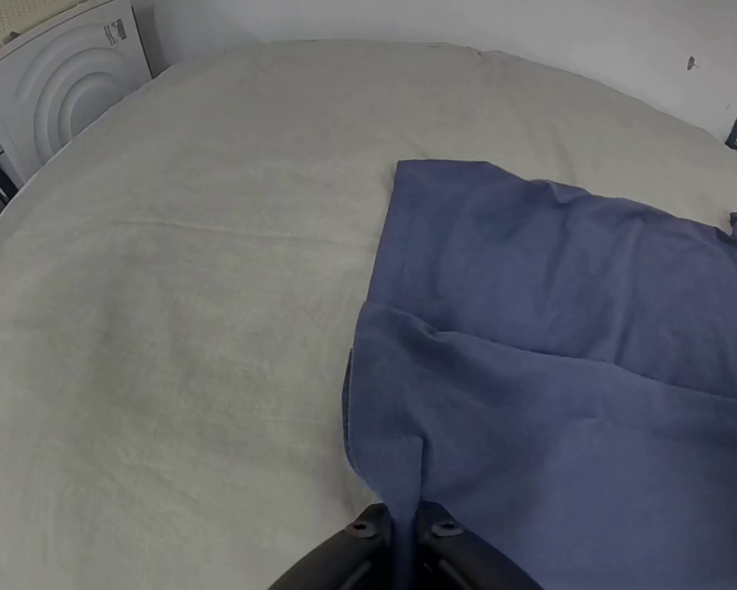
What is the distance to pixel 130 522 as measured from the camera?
0.14m

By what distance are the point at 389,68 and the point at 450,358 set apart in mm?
577

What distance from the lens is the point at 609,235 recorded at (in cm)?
24.8

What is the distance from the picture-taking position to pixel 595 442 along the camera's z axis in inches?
5.90

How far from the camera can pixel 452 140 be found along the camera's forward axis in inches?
13.90

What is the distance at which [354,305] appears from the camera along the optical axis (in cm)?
22.2

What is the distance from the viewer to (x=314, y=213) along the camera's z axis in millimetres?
279

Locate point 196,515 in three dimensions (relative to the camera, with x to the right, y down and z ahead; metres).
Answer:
(-0.096, 0.113, 0.146)

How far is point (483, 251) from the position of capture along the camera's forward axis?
240 mm

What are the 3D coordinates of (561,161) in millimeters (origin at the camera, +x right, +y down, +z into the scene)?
(212, -160, 338)

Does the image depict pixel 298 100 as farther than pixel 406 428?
Yes

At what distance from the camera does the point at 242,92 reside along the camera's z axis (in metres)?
0.50

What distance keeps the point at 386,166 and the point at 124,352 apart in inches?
10.60

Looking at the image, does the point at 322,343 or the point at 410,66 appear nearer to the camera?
the point at 322,343

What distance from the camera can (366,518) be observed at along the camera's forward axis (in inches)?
3.51

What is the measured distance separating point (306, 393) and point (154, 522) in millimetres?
120

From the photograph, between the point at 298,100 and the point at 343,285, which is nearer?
the point at 343,285

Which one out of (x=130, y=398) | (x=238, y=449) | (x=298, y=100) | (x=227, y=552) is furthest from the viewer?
(x=298, y=100)

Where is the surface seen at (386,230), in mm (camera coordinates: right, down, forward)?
(13, -49, 260)

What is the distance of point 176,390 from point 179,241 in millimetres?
139

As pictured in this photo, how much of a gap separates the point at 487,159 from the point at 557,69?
2.171 ft

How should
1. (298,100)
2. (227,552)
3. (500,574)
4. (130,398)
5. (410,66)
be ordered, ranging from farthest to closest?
1. (410,66)
2. (298,100)
3. (130,398)
4. (227,552)
5. (500,574)

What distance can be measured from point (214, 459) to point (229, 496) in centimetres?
2.3
